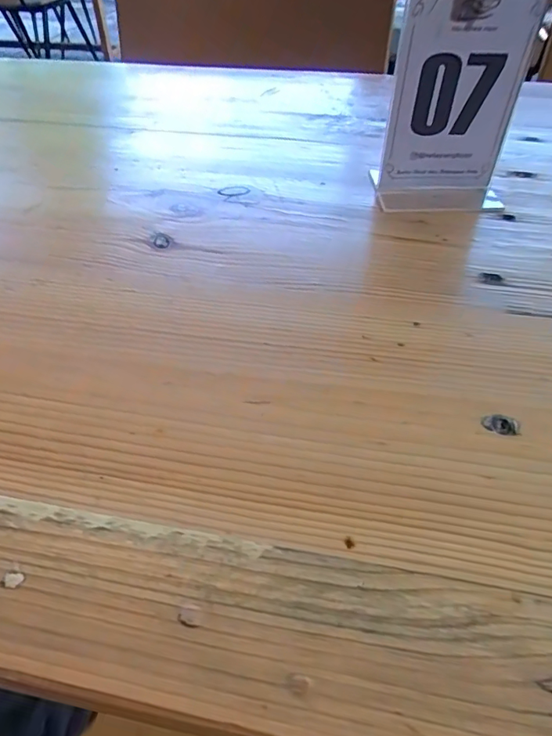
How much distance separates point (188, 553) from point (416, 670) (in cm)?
7.6

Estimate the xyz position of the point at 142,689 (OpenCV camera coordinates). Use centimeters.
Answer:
(-3.7, 8.9, 14.2)

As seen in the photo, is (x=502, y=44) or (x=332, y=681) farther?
(x=502, y=44)

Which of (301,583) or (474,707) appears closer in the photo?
(474,707)

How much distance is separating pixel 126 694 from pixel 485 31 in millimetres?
354

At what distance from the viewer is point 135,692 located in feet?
0.47

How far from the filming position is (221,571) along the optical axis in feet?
0.54

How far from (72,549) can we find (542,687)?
0.15m

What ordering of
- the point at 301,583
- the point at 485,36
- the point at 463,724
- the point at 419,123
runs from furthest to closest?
the point at 419,123 → the point at 485,36 → the point at 301,583 → the point at 463,724

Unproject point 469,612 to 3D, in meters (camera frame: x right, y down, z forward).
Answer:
(0.059, 0.074, 0.157)

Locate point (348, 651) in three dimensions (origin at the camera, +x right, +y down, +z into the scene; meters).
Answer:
(0.021, 0.082, 0.150)

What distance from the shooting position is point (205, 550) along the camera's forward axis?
0.17 metres

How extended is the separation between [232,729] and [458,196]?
31.8 centimetres

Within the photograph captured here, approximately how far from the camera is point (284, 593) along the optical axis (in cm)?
16.1

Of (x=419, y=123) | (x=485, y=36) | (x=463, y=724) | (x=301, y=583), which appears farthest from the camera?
(x=419, y=123)

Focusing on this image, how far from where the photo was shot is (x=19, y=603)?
158 mm

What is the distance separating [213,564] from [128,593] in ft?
0.09

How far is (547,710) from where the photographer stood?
0.14 m

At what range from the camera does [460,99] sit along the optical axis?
297 millimetres

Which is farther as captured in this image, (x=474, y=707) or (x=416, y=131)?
(x=416, y=131)

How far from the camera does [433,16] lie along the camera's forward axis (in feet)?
0.87

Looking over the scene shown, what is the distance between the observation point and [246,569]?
166 mm
